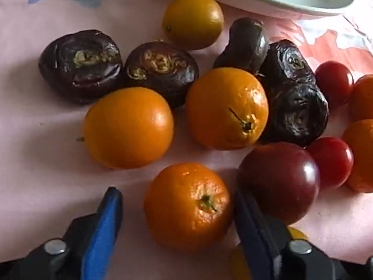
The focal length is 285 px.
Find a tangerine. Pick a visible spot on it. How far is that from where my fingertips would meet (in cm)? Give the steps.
Where the fingertips would meet: at (175, 195), depth ≈ 13.1 cm
Tangerine: at (187, 206), depth ≈ 10.3 cm
Ahead = object depth − fingertip depth = 10.3 − 13.1 = -2.8 cm
Right of the fingertips ≈ 0.4 cm
Down from the fingertips ≈ -0.3 cm
Distance = √(ahead² + right² + down²) = √((-2.8)² + 0.4² + (-0.3)²) = 2.8 cm
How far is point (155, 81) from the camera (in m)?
0.139
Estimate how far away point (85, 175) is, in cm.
12.7
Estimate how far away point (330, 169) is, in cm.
12.8
